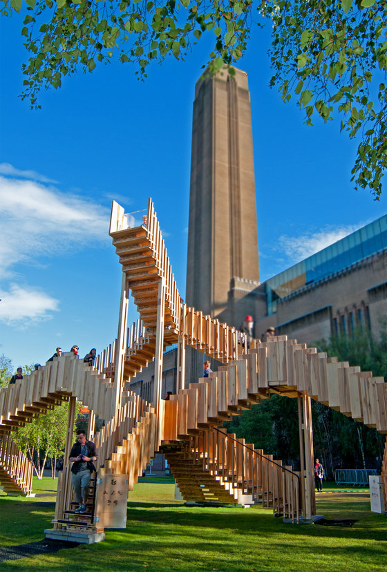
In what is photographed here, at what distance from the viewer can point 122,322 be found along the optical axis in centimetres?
1448

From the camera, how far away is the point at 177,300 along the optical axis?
57.8ft

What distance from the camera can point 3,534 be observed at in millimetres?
10938

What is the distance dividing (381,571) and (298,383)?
4941 mm

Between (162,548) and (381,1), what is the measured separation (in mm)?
10510

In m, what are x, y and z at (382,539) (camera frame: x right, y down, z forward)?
(3.77, 5.06, 9.91)

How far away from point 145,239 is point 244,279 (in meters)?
59.8

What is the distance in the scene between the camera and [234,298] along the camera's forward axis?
69812mm

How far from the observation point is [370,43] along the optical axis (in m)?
9.54

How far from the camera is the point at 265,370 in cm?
1246

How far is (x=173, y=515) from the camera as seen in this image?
1469 centimetres

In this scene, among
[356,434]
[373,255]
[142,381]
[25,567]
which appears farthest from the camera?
[142,381]

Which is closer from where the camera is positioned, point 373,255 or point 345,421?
point 345,421

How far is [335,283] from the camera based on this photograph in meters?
50.6

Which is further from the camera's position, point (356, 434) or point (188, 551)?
point (356, 434)

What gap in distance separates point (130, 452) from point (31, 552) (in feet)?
11.7

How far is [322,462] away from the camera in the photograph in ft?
122

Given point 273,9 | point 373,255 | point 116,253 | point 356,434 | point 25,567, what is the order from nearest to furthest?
point 25,567 → point 273,9 → point 116,253 → point 356,434 → point 373,255

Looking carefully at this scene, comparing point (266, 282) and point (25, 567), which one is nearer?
point (25, 567)

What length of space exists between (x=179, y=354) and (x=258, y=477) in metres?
5.86

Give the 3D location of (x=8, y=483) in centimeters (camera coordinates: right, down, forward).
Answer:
(-800, 857, 2148)

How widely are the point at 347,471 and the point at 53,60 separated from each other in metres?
29.2

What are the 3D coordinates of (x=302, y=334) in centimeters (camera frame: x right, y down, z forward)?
(1200, 537, 5475)
